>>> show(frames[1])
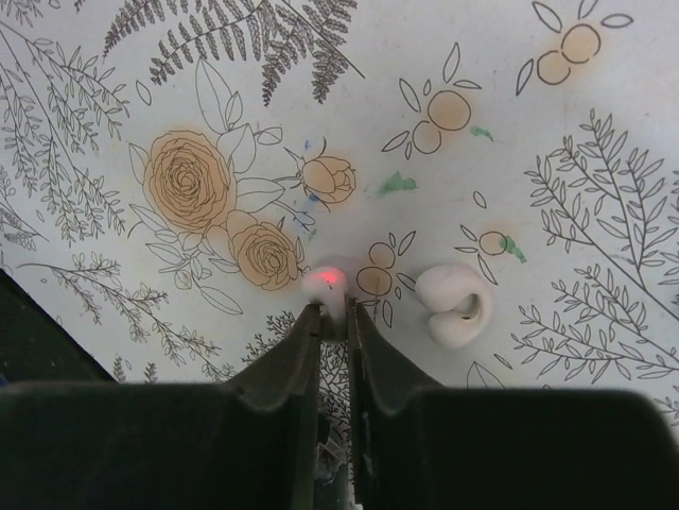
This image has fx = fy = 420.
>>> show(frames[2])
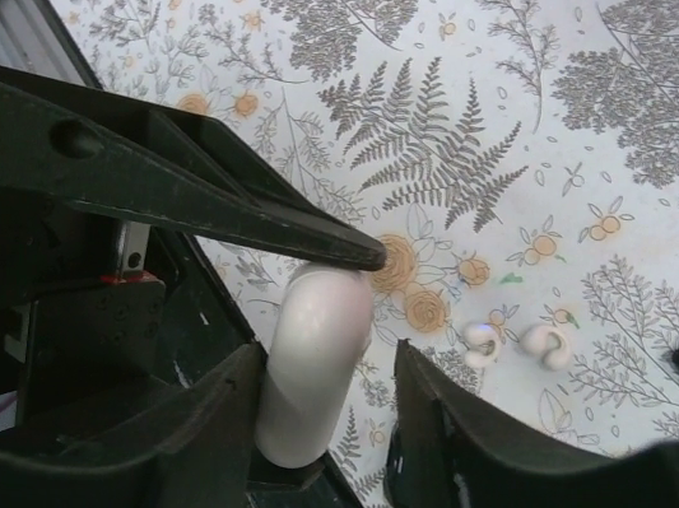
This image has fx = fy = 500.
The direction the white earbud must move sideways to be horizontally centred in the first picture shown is left.
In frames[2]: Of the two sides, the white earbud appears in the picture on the right.
